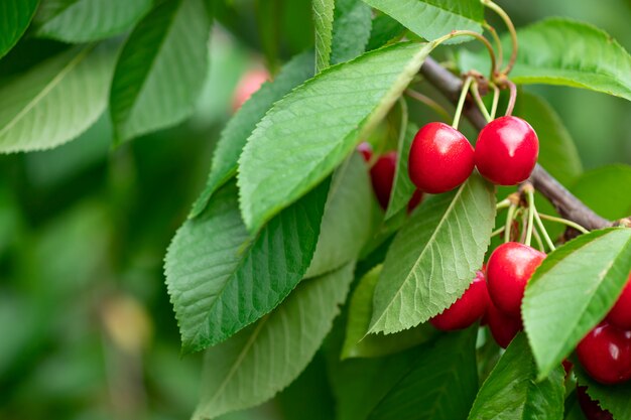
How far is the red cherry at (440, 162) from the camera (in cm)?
56.3
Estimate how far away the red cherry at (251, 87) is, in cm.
92.9
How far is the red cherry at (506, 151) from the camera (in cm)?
56.1
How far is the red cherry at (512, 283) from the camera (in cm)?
55.2
